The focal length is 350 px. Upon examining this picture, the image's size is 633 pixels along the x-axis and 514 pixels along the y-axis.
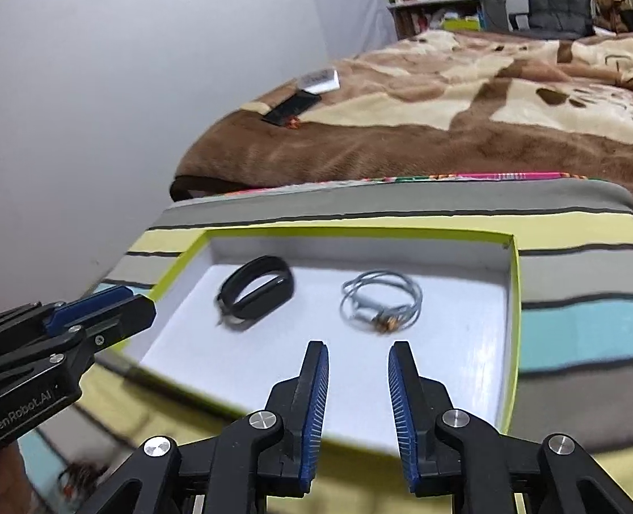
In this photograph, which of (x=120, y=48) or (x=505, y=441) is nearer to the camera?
(x=505, y=441)

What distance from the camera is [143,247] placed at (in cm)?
43.0

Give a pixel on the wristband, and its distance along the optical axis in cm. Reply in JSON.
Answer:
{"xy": [257, 292], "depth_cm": 25.8}

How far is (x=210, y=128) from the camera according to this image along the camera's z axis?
0.868m

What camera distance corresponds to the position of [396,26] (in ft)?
6.930

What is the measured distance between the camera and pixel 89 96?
1114 mm

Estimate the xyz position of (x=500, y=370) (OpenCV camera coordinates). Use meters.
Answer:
(0.103, 0.064, 0.170)

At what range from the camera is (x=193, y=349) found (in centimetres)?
26.0

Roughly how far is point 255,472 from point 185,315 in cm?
25.6

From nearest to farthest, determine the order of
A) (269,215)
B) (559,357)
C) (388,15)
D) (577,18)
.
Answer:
(559,357) < (269,215) < (577,18) < (388,15)

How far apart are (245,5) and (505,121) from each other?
1.524 meters

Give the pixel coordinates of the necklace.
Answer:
[382,308]

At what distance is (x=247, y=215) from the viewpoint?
39.8 cm

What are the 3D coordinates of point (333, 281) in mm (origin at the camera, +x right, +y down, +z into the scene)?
(13, 19, 268)

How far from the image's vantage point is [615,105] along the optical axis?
18.60 inches

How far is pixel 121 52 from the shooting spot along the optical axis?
112.9cm

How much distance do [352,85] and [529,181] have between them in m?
0.722

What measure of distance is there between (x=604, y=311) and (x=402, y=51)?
3.950 ft

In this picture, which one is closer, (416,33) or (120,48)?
(120,48)
